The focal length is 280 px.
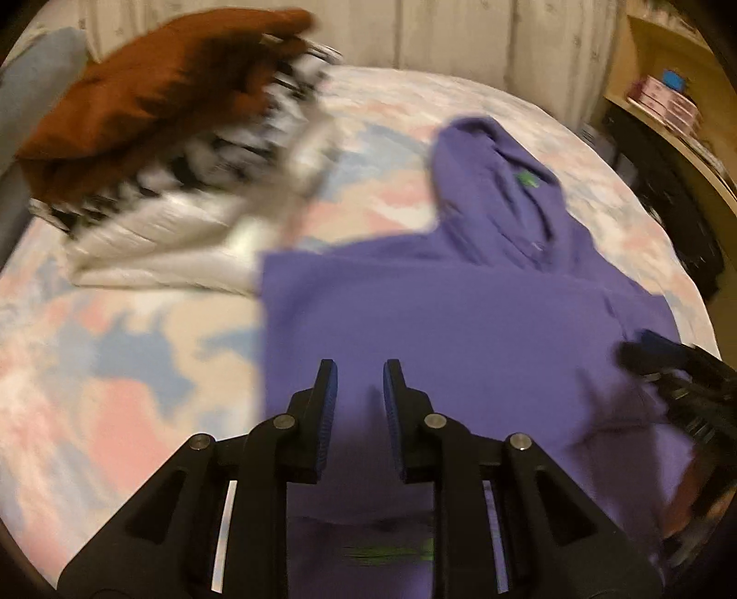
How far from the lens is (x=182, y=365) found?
176 millimetres

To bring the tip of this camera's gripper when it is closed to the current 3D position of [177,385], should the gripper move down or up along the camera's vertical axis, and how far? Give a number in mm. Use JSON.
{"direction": "down", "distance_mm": 31}

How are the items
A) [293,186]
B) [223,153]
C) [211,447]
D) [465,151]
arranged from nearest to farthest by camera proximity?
[211,447] → [223,153] → [293,186] → [465,151]

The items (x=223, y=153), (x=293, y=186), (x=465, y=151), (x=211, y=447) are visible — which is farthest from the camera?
(x=465, y=151)

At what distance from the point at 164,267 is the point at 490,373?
0.263 metres

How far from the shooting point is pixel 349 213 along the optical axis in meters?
0.288

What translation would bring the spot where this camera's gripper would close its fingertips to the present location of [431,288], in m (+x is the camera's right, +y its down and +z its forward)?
(0.050, -0.039, 0.070)

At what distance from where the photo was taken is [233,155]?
161 mm

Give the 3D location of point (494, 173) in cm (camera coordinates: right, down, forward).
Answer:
(18.1, -16.6, 33.8)

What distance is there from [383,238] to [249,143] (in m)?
0.137

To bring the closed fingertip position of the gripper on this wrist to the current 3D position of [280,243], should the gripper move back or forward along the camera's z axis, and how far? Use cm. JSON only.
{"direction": "forward", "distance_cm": 10.6}

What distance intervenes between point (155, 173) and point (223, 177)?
0.178 feet

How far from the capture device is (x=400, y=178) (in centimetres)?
33.8

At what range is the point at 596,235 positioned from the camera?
33.9 cm

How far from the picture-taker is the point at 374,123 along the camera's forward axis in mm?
446

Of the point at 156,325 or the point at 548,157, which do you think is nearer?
the point at 156,325

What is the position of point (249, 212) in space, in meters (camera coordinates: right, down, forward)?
(-0.091, -0.066, 0.211)

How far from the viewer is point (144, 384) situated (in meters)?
0.161

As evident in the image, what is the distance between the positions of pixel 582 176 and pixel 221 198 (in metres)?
0.689

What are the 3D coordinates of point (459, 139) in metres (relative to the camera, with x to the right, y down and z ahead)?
(0.142, -0.227, 0.358)

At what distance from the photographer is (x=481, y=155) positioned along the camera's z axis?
1.152 ft

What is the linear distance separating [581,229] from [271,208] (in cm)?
37.1

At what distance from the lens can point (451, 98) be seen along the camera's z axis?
2.048 feet

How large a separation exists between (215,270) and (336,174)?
201mm

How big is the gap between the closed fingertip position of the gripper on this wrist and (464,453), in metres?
0.074

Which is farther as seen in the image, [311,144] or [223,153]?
[311,144]

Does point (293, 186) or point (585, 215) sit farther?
point (585, 215)
